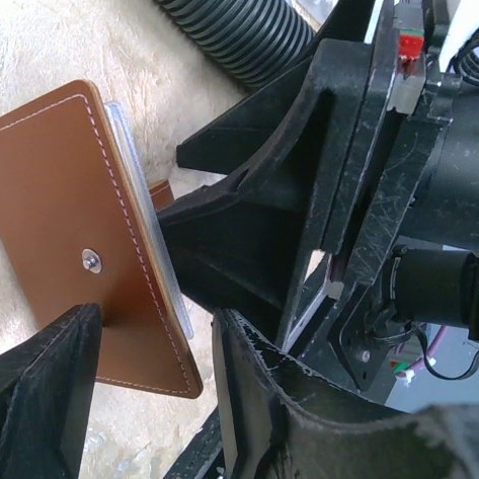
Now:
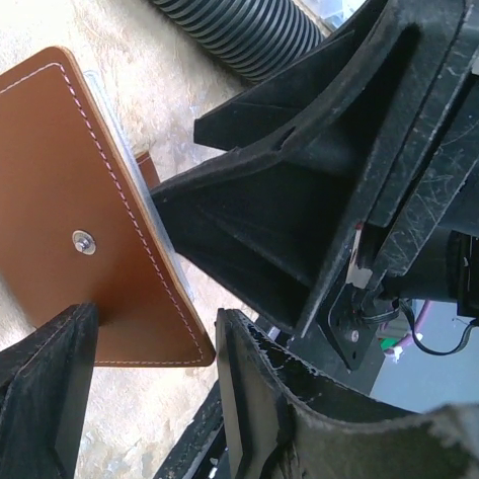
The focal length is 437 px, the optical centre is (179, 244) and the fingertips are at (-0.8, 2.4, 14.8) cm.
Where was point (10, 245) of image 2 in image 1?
[29, 257]
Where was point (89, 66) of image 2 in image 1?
[119, 89]
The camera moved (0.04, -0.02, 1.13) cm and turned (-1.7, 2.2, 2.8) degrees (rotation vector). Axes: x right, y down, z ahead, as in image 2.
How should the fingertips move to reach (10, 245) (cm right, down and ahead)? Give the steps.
Same point in image 1: (29, 257)
Lens distortion: small
With the camera's turn undone = (29, 257) rotated by (1.7, -2.2, -2.8) degrees = (11, 252)
Disparity in y = 252 − 245 = 7 px, too small to triangulate
Depth by eye ≈ 15.3 cm
Right of the camera = (x − centre x) × depth / focal length = (10 − 179) × 15.3 / 437 = -5.9 cm
Down from the camera = (y − centre y) × depth / focal length = (245 − 244) × 15.3 / 437 = 0.0 cm
From the fingertips = (right, down, depth) − fingertips = (-5.9, 0.0, 15.3) − (-0.8, 2.4, 14.8) = (-5.1, -2.4, 0.5) cm
Between the fingers? no
